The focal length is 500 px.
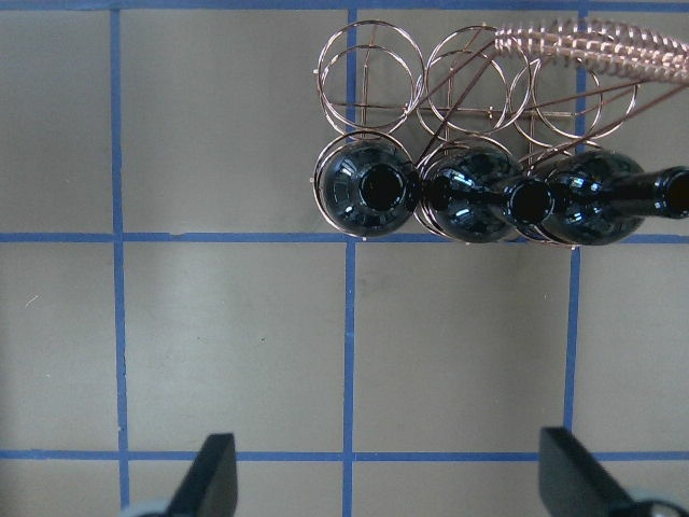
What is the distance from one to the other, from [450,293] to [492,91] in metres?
0.213

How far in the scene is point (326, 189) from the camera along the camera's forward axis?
0.362 metres

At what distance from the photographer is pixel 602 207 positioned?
0.340 meters

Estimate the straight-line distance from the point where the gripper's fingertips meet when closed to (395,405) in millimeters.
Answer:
392

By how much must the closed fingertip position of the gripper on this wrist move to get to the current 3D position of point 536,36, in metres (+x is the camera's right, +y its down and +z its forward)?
(0.063, -0.147, 0.037)

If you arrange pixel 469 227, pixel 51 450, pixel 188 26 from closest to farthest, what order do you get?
1. pixel 469 227
2. pixel 188 26
3. pixel 51 450

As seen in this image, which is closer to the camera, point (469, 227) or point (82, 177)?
point (469, 227)

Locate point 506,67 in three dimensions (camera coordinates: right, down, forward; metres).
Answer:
(0.159, -0.192, 0.508)

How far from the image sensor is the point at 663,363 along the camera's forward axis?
20.99 inches

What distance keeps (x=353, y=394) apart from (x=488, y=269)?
0.196 m

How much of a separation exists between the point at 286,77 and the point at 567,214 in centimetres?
30.9

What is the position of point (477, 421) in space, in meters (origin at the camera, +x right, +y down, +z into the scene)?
(0.137, 0.180, 0.538)

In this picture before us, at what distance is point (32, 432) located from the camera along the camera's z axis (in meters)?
0.538

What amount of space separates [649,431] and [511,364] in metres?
0.171

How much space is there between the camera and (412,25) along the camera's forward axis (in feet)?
1.661

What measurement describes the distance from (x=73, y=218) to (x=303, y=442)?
0.340m

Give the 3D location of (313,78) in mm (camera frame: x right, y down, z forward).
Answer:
(-38, -182, 510)

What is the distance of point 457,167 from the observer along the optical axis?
0.359 m

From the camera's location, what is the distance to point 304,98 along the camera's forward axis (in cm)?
51.1

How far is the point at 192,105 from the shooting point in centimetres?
51.1

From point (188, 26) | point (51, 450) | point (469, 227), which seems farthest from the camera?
point (51, 450)

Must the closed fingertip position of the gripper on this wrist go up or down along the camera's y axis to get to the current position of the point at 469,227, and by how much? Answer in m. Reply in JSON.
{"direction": "up", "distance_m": 0.080}

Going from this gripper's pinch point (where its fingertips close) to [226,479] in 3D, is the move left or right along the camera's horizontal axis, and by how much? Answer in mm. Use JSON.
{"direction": "left", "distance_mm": 44}

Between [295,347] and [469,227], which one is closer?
[469,227]

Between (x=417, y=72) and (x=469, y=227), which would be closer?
(x=469, y=227)

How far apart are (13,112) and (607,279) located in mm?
645

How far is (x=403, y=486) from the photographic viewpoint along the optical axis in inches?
21.39
